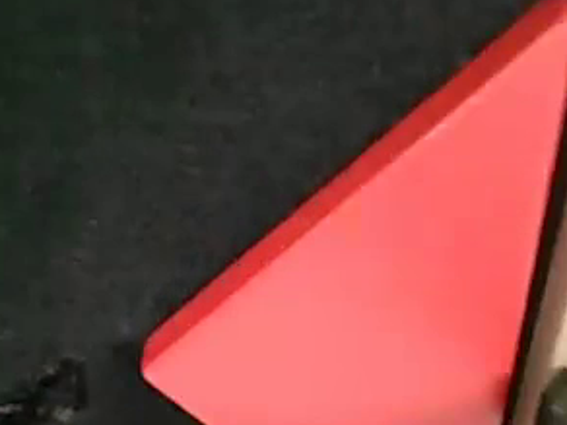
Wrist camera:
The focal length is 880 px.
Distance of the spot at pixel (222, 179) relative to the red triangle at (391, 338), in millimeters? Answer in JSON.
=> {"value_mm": 31}
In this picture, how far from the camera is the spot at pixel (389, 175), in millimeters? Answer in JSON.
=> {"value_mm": 106}
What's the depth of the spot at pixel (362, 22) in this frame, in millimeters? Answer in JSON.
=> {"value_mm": 102}
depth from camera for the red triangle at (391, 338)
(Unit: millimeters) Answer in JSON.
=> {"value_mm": 118}
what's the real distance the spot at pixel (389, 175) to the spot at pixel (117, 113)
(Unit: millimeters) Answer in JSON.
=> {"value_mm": 33}
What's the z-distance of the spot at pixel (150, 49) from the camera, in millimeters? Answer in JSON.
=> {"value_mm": 102}
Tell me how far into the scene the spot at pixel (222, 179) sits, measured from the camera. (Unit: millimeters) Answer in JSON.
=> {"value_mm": 111}
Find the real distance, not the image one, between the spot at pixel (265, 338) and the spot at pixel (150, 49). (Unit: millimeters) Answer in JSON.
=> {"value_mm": 41}
